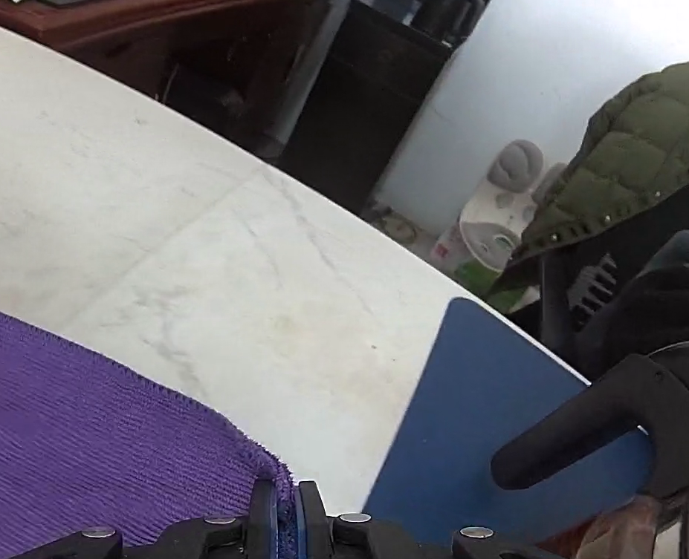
please estimate depth for the point at x=23, y=418
Answer in a sentence.
It's 7.0 inches away.
What is the depth value of the point at x=414, y=195? Answer in a sentence.
I'd say 73.7 inches.
Estimate the camera's range to the point at x=337, y=24. Answer in a sentence.
The depth is 62.5 inches.
Which is farther away in this picture, the point at x=261, y=418 or the point at x=38, y=116? Tell me briefly.
the point at x=38, y=116
The point at x=592, y=443 vs the point at x=390, y=255, which is nearer the lens? Answer in a sentence.
That's the point at x=592, y=443.
